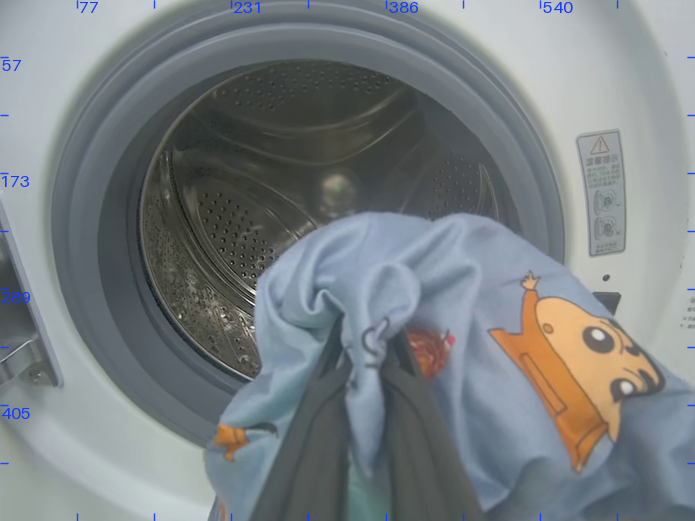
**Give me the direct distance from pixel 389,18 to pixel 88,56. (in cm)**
14.7cm

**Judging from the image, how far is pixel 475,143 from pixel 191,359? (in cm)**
29.0cm

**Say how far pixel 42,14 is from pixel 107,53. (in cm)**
3.3cm

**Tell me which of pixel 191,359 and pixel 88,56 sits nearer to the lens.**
pixel 88,56

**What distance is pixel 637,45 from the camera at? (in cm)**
17.5cm

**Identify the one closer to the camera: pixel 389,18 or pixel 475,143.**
pixel 389,18

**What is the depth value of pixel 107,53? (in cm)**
18.2cm

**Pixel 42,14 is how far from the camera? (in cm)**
17.6cm

